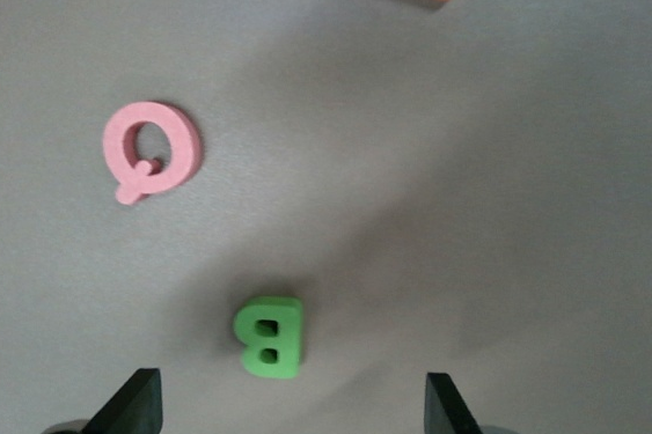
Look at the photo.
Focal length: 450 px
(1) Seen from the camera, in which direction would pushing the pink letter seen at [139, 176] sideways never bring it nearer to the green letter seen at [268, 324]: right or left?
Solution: Left.
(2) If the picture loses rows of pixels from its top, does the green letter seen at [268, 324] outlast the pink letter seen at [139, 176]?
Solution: Yes.
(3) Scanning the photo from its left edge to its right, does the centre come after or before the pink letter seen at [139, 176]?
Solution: After.
